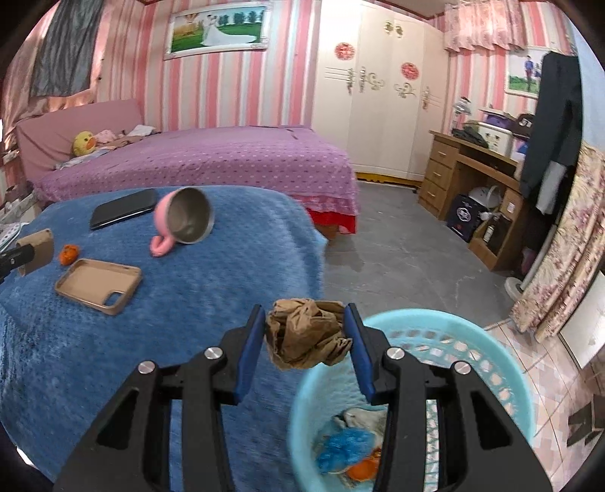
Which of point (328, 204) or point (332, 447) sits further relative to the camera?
point (328, 204)

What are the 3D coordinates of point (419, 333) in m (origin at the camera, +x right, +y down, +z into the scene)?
(0.134, 0.098, 0.231)

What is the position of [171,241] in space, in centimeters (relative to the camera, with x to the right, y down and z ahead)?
(-17.2, -0.9, 26.9)

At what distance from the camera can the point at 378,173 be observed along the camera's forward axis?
7.905ft

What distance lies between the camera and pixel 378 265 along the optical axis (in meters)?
1.149

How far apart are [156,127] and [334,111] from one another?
7.402ft

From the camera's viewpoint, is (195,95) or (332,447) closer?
(332,447)

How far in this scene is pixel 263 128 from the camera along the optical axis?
189.6 centimetres

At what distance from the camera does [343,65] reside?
5.713 ft

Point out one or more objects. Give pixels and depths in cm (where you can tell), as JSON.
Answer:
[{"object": "orange peel", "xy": [361, 471]}, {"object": "wooden desk", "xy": [473, 177], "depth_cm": 150.5}, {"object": "light blue basket", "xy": [416, 318], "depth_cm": 22.2}, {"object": "crumpled brown paper wad", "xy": [306, 337], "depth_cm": 10.1}, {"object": "blue crumpled scrap", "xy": [346, 445], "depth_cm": 22.8}]

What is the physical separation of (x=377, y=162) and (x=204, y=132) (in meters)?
1.784

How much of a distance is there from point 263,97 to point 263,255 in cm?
278.1

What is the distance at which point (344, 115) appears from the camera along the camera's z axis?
204.4cm

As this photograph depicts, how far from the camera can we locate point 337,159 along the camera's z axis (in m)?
0.978

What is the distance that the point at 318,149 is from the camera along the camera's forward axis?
3.368ft

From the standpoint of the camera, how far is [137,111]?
6.734ft

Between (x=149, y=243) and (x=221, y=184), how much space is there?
732 mm

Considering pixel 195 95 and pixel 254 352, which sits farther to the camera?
pixel 195 95
